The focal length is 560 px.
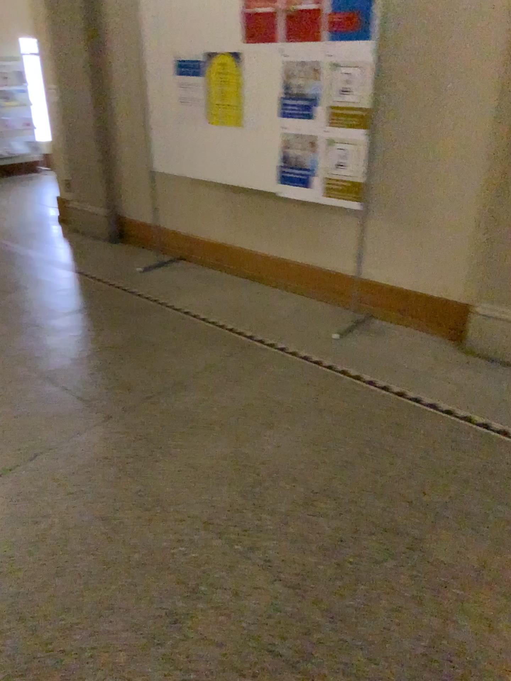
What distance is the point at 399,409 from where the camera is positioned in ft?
8.61

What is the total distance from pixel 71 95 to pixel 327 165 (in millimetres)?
2790

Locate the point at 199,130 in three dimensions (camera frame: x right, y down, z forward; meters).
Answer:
(-0.37, -1.38, 3.83)

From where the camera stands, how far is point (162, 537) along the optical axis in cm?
192

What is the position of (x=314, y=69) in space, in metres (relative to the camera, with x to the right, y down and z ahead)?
(0.33, -1.45, 3.10)

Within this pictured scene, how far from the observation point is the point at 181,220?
184 inches

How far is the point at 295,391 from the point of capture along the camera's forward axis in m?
2.80

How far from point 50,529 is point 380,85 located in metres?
2.66

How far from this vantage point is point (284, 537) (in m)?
1.93

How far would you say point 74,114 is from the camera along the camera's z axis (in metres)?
4.90

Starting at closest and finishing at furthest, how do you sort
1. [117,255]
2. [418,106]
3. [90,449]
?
[90,449]
[418,106]
[117,255]

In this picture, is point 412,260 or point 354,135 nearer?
point 354,135

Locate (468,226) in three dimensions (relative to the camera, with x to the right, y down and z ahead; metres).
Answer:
(1.16, -0.58, 3.07)

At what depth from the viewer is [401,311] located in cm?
348

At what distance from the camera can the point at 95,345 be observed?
3.26 m

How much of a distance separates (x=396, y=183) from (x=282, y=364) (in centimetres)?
127

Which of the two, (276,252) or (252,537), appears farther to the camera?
(276,252)

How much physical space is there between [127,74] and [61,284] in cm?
174

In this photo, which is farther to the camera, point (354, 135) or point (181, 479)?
point (354, 135)

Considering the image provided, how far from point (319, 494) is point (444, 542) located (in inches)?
18.3

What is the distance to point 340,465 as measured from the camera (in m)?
2.27

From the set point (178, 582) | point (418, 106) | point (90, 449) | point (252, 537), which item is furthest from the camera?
point (418, 106)

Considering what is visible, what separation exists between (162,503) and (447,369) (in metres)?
1.67
